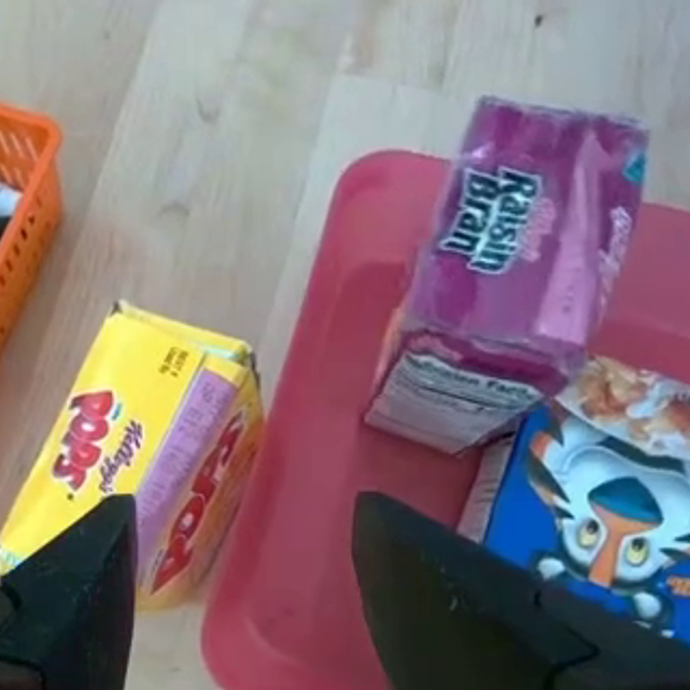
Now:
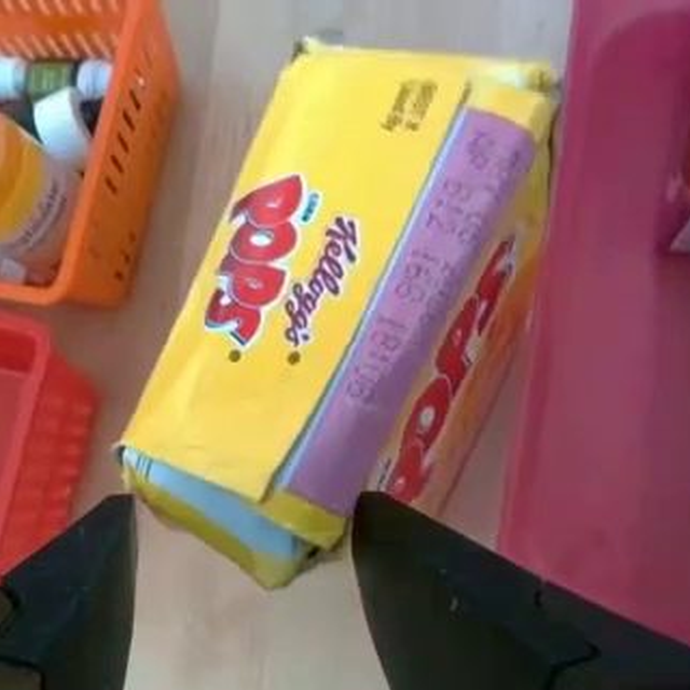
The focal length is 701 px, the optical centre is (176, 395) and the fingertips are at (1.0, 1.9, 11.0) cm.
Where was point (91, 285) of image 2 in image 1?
out of view
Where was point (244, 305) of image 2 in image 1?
[76, 466]
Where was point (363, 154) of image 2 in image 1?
[147, 385]
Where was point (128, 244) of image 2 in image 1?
out of view
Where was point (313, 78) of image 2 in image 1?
[123, 329]
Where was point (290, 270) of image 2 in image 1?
[104, 448]
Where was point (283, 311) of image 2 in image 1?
[99, 472]
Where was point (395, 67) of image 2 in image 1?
[167, 337]
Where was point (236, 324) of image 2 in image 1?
[71, 477]
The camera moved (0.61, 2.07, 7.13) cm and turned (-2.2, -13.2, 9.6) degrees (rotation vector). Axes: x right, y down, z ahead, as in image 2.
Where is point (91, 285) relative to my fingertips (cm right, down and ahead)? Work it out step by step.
Same point in image 1: out of view, so can't triangulate
Depth by eye ≈ 21.5 cm
Right of the camera = (x - centre x) · depth / focal length = (91 - 176) · 21.5 / 701 = -2.6 cm
Down from the camera = (y - centre y) · depth / focal length = (285 - 395) · 21.5 / 701 = -3.4 cm
Offset = (right, down, depth) - fingertips = (-2.6, -3.4, 21.5) - (1.0, 1.9, 11.0) = (-3.6, -5.3, 10.5) cm
Would the fingertips close on that exact spot? no
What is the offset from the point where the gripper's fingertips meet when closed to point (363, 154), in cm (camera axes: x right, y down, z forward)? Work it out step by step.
Same point in image 1: (147, 385)
Lens distortion: small
With the camera's turn undone = (147, 385) rotated by (2.2, 13.2, -9.6) degrees = (306, 349)
Disparity in y = 349 - 154 = 195 px
Pixels from centre = 349 - 395 = -46 px
Depth = (focal length · move down - pixels from centre · move ahead) / disparity = (701 · 2.07 - (-46) · 7.13) / 195 = (1451.07 - (-327.98)) / 195 = 1779.05 / 195 = 9.1 cm
Right of the camera = (x - centre x) · depth / focal length = (363 - 176) · 9.1 / 701 = 2.4 cm
Down from the camera = (y - centre y) · depth / focal length = (154 - 395) · 9.1 / 701 = -3.1 cm
Offset = (right, down, depth) - fingertips = (2.4, -3.1, 9.1) - (1.0, 1.9, 11.0) = (1.4, -5.0, -1.9) cm
Would the fingertips close on that exact spot? no
